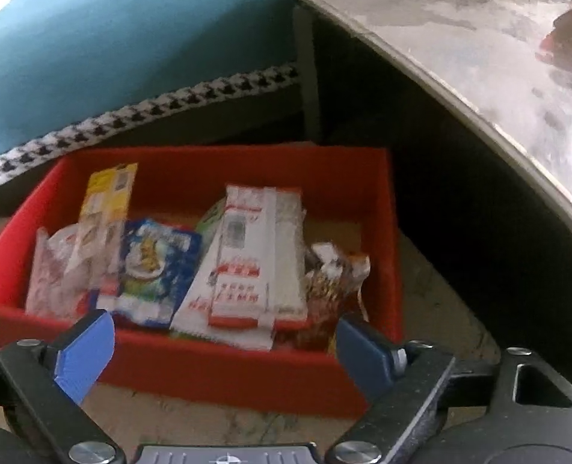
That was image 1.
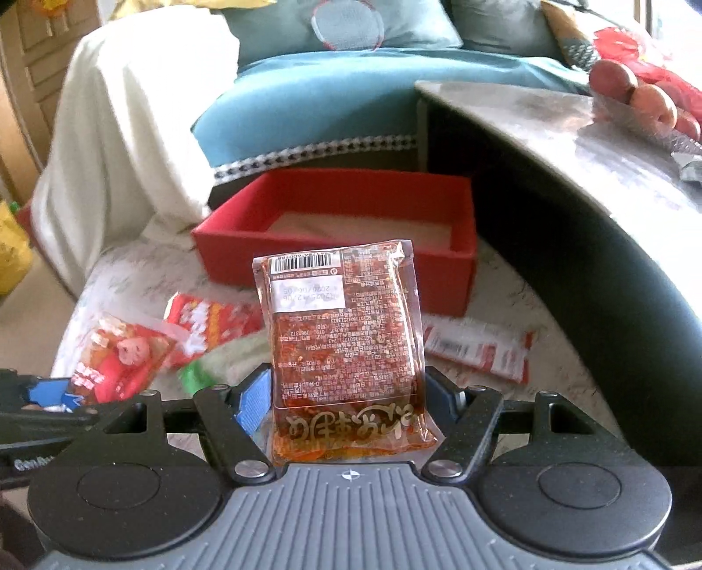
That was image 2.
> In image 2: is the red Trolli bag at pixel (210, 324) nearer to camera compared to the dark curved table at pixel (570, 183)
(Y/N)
N.
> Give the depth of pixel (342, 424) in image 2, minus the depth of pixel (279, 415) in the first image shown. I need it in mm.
-137 mm.
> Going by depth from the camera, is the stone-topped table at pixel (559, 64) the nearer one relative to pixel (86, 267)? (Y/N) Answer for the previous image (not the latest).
Y.
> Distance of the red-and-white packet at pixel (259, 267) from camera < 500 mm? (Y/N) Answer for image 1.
Y.
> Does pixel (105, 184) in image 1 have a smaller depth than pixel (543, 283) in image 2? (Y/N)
N.
